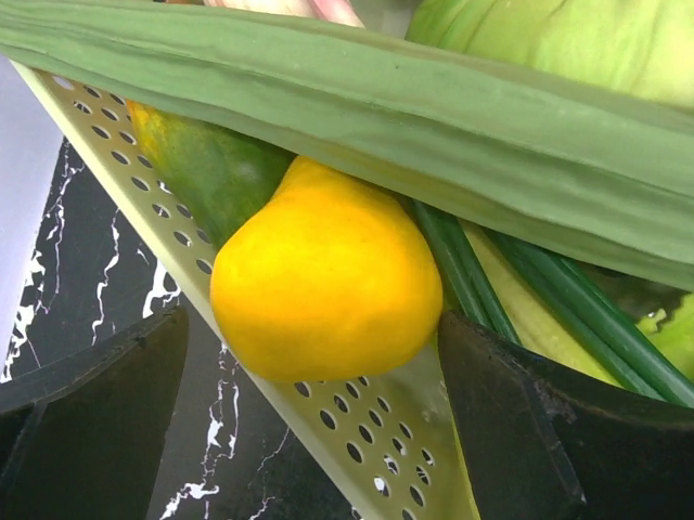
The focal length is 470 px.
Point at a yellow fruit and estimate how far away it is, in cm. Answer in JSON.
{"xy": [328, 281], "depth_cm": 12.1}
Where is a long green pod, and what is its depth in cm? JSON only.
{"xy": [641, 189], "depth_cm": 9.6}
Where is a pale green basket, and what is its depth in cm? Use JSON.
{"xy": [369, 423], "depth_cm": 19.0}
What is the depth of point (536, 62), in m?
0.125
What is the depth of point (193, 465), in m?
0.273
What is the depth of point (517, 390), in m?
0.091
